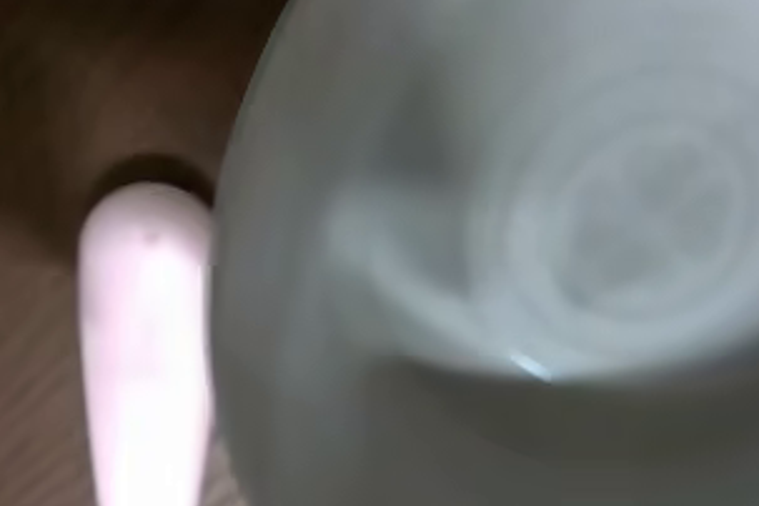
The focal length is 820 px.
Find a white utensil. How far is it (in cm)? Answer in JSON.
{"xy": [146, 231], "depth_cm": 12.4}
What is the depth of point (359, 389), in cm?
11.2
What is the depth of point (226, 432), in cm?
8.7
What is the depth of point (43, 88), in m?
0.119
